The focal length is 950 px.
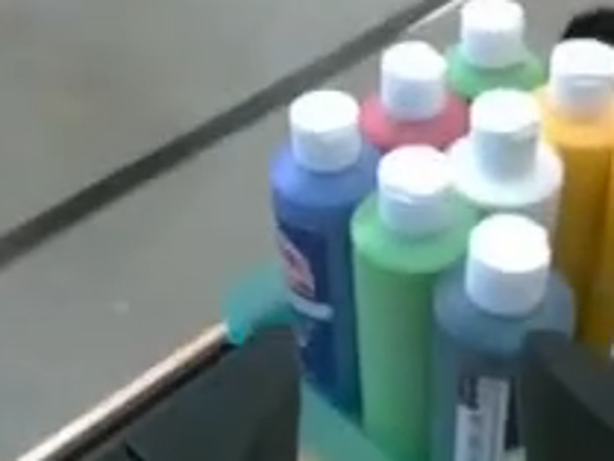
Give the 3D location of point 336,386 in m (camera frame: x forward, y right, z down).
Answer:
(0.452, 0.014, 0.073)

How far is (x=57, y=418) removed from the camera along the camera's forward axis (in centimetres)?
154.3

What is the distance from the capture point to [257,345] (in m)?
0.100

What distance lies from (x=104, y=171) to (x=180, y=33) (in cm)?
50.8

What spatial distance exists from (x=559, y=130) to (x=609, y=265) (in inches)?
2.46

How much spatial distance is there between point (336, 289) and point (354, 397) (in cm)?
7.3

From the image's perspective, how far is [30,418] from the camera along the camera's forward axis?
154.9 centimetres

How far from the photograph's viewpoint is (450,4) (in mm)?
2307

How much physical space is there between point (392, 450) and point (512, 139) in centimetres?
15.2

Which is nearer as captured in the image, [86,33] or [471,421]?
[471,421]

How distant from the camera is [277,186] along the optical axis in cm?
39.3

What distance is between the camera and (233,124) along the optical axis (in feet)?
6.722

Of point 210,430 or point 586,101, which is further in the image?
point 586,101

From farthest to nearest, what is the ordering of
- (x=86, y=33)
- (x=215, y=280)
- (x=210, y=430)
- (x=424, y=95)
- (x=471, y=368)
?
(x=86, y=33) → (x=215, y=280) → (x=424, y=95) → (x=471, y=368) → (x=210, y=430)

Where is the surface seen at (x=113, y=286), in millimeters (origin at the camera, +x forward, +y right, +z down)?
(1737, -351, 100)

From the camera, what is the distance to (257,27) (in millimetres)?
2307

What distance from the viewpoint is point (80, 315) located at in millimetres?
1697

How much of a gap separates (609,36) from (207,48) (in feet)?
5.603

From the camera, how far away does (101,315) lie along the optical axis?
5.551 ft

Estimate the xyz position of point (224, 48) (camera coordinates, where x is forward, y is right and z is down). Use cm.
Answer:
(225.6, -19.5, -43.4)

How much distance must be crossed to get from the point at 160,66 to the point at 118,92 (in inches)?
4.99

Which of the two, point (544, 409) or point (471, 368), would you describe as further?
point (471, 368)

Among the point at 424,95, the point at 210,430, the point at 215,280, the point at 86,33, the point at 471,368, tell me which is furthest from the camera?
the point at 86,33
